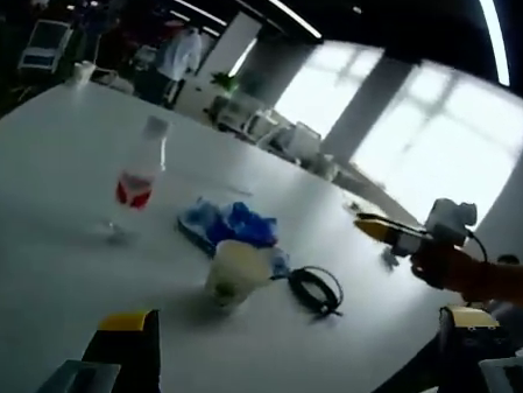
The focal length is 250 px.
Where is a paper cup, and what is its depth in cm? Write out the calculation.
Location: (240, 268)
Edge pixels: (211, 268), (262, 284)
Span in the image = √((262 − 211)² + (284 − 268)²) = 53 px
Real span ≈ 6.4 cm
Distance = focal length × real span ÷ span in the image = 250 × 6.4 ÷ 53 = 30.2 cm
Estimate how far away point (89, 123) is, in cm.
45.5
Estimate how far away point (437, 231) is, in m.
0.33
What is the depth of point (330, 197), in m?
1.29
